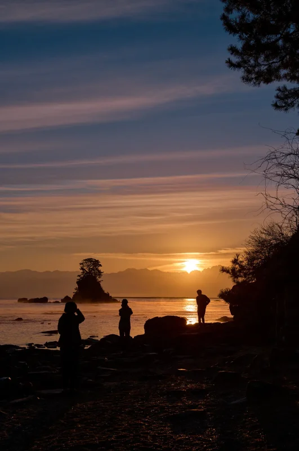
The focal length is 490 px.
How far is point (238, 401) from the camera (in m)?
9.410
